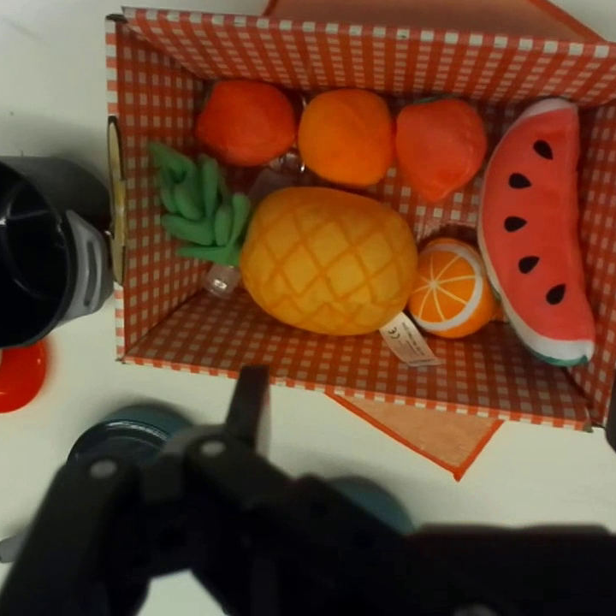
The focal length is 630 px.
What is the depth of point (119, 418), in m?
0.462
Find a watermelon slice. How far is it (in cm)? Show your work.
Position in the image: (538, 230)
Edges: (523, 111), (542, 360)
Apparent size = √((542 - 523)² + (360 - 111)²) = 250 px
Real size ≈ 13.1 cm
Depth = focal length · real size / apparent size = 630 · 13.1 / 250 = 33.0 cm
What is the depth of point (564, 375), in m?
0.348
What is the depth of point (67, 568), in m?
0.086
